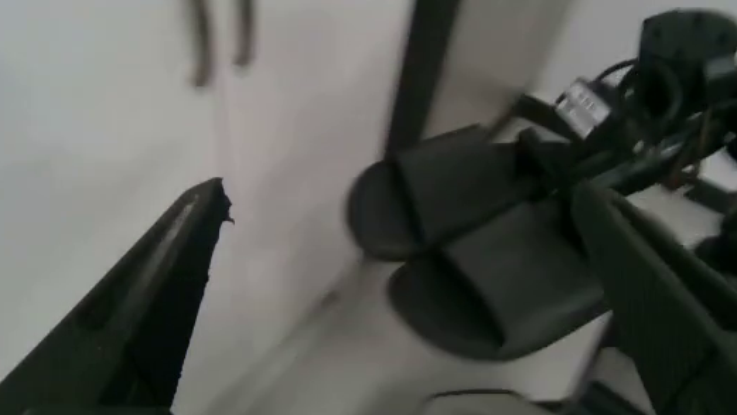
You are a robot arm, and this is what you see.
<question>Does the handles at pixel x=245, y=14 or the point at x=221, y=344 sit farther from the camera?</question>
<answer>The point at x=221, y=344</answer>
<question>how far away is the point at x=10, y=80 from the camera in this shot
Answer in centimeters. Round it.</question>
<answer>About 18 centimeters</answer>
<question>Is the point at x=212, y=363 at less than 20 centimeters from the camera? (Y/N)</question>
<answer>N</answer>
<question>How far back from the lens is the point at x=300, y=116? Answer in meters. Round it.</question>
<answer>About 0.38 meters</answer>
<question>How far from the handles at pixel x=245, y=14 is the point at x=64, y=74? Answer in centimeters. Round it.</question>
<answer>About 12 centimeters</answer>
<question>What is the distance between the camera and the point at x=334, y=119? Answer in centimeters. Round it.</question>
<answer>About 43 centimeters</answer>
